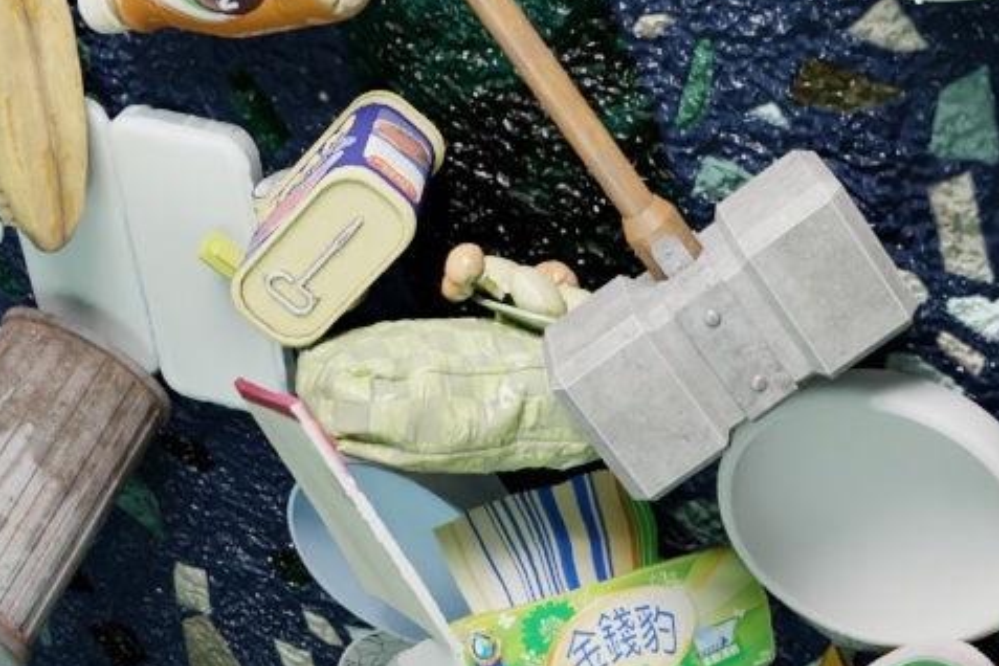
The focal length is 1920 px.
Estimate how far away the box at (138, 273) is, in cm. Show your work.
Edge pixels: (174, 111), (174, 392)
Actual size: about 16.9 cm
Size in pixels = 392 - 111 = 281 px
Distance from the camera = focal length * actual size / size in pixels = 1920 * 16.9 / 281 = 115.5 cm
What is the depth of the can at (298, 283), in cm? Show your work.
Edge pixels: (278, 303), (365, 218)
Actual size: about 6.8 cm
Size in pixels = sqrt((365 - 278)^2 + (303 - 218)^2) = 122 px
Distance from the camera = focal length * actual size / size in pixels = 1920 * 6.8 / 122 = 107.0 cm
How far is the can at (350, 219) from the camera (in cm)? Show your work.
Edge pixels: (424, 115), (243, 316)
Actual size: about 14.1 cm
Size in pixels = sqrt((424 - 243)^2 + (316 - 115)^2) = 270 px
Distance from the camera = focal length * actual size / size in pixels = 1920 * 14.1 / 270 = 100.3 cm
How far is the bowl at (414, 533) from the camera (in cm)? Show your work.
Edge pixels: (289, 495), (504, 495)
Actual size: about 13.2 cm
Size in pixels = 504 - 289 = 215 px
Distance from the camera = focal length * actual size / size in pixels = 1920 * 13.2 / 215 = 117.9 cm
